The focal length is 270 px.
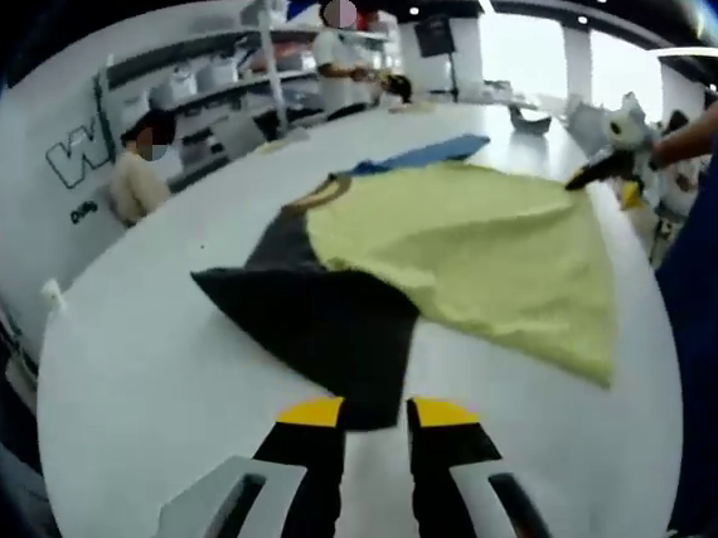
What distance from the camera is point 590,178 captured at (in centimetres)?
30.0

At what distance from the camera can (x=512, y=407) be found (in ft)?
0.419

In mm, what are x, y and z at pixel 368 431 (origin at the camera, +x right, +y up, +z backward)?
(4, -95, -137)

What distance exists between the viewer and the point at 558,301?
17.6cm

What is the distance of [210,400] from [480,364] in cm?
19.9

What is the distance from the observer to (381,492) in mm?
106

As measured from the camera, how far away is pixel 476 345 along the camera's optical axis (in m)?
0.168

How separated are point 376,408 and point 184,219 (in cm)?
58.2

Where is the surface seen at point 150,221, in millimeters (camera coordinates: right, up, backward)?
(-634, 152, -624)

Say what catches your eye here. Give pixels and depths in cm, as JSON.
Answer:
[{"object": "black sleeve", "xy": [324, 313], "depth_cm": 21.1}, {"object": "white table", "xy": [153, 382], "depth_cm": 18.2}, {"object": "blue sleeve", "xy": [425, 154], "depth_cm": 52.0}, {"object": "yellow-green shirt", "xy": [494, 250], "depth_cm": 24.2}]

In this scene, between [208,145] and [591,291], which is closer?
[591,291]

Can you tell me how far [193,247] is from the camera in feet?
1.250

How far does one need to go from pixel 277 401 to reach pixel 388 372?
0.079 m

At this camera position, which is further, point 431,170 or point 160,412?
point 431,170

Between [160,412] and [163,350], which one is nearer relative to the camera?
[160,412]

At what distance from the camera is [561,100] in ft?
10.845

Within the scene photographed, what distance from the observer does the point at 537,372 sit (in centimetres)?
14.0

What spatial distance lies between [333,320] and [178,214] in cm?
59.6
